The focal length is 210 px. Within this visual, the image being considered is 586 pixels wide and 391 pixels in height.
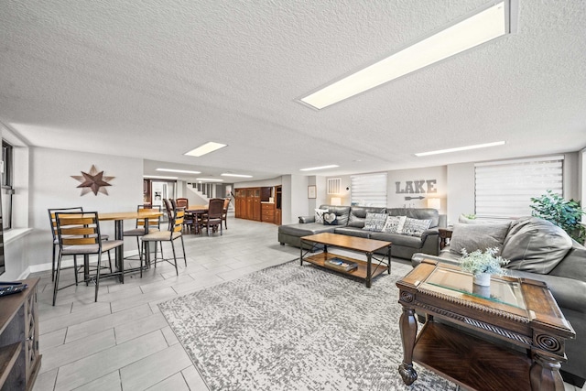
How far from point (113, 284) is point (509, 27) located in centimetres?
450

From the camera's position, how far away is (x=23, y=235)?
314cm

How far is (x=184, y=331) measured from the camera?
1.91m

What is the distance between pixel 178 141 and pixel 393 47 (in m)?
3.08

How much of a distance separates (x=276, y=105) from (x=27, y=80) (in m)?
1.79

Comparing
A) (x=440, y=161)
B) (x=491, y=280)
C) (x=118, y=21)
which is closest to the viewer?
(x=118, y=21)

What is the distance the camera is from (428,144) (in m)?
3.40

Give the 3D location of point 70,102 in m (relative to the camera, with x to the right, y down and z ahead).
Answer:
(-1.96, -0.83, 1.88)

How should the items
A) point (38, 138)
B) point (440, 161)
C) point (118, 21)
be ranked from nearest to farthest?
point (118, 21) → point (38, 138) → point (440, 161)

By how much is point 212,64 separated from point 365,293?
9.35 feet

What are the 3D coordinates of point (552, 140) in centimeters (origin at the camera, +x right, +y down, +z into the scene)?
(388, -82, 317)

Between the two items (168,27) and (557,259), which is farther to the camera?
(557,259)

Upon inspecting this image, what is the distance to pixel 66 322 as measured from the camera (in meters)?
2.02

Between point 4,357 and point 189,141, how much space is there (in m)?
2.72

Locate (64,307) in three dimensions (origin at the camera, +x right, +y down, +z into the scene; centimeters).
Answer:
(-247, 121, 229)

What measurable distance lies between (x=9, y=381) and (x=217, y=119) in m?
2.34

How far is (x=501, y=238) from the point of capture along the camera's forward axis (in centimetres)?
242

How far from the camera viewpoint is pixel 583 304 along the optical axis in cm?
128

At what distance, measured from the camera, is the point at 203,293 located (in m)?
2.66

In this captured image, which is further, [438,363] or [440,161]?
[440,161]

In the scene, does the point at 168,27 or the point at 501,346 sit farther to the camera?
the point at 501,346

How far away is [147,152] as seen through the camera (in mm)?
3979

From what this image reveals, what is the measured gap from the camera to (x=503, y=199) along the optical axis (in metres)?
4.85
